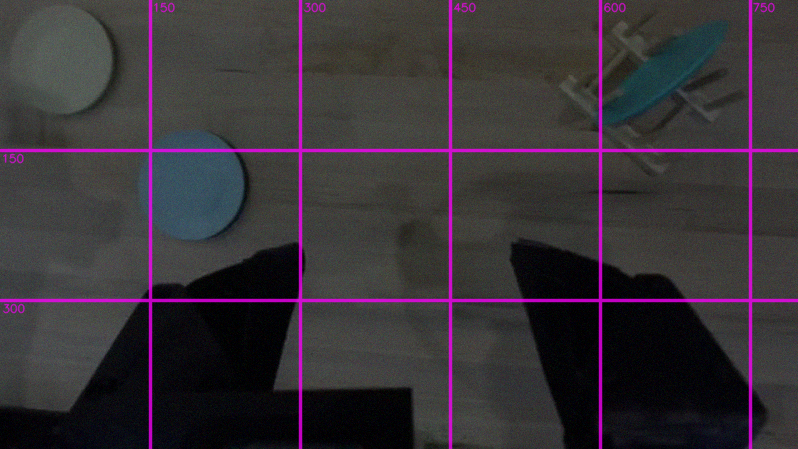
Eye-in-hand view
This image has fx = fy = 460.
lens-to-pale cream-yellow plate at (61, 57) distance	48.5 centimetres.
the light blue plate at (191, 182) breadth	12.0 centimetres.
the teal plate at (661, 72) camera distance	36.5 centimetres.
